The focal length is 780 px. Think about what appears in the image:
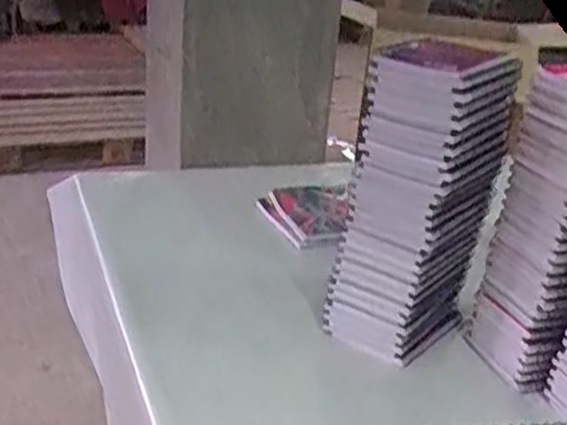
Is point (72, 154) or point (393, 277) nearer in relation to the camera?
point (393, 277)

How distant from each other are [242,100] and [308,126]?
12.0 cm

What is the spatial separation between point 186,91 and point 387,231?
0.61m

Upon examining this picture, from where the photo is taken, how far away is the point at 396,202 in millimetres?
695

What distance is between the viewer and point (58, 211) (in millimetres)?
1104

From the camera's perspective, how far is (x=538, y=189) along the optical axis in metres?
0.68

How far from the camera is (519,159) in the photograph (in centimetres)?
70.1

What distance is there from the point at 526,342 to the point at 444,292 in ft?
0.30

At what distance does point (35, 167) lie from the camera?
100.41 inches

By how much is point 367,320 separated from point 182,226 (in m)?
0.34

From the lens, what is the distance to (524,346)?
69.5 centimetres

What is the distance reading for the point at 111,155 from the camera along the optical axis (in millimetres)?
2672

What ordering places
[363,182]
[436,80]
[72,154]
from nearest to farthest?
[436,80] → [363,182] → [72,154]

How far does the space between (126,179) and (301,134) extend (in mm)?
361

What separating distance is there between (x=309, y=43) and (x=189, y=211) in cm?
40.2

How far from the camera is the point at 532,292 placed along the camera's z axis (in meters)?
0.69

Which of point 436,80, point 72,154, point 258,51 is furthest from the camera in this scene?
point 72,154

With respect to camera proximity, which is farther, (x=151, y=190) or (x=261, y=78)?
(x=261, y=78)

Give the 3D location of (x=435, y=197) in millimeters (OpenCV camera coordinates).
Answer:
(128, -13, 668)

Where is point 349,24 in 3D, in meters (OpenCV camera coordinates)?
(0.106, -0.302, 1.266)

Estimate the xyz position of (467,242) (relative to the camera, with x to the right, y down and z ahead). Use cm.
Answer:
(17.9, 2.9, 77.4)

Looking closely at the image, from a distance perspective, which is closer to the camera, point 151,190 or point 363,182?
point 363,182

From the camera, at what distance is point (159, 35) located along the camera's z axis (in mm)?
1259
